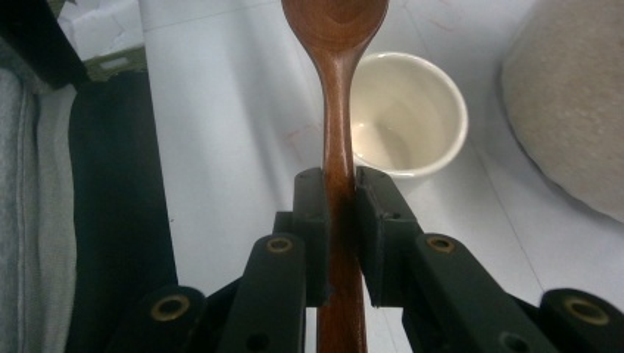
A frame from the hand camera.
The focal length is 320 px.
### In this picture, how far from the camera is the wooden spoon at (x=336, y=111)? Answer in cm.
9.6 cm.

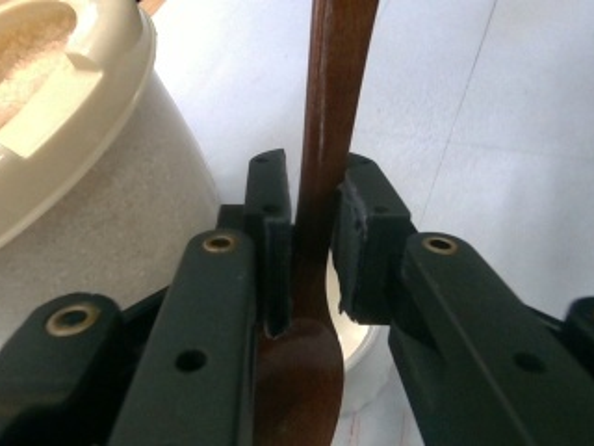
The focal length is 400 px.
### In this picture, how far from the camera is the brown wooden spoon at (x=331, y=112)? Answer in cm.
8.8 cm.

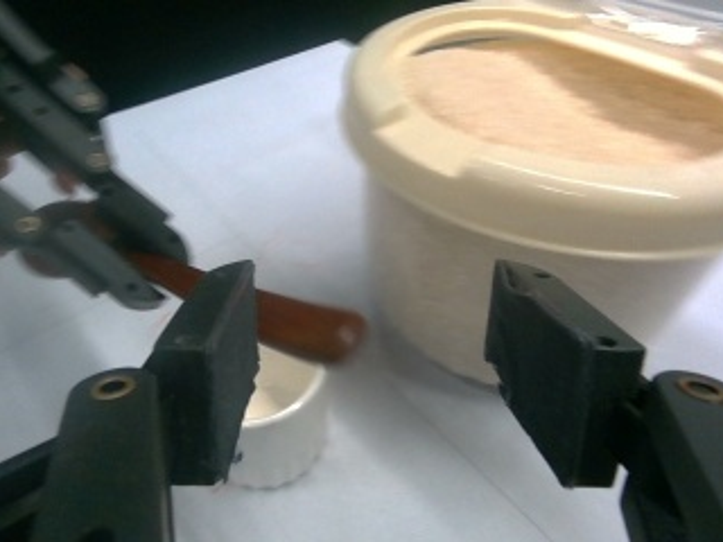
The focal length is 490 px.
### In this picture, how far from the camera is the small cup at (x=274, y=430)? Answer in cm.
19.3 cm.

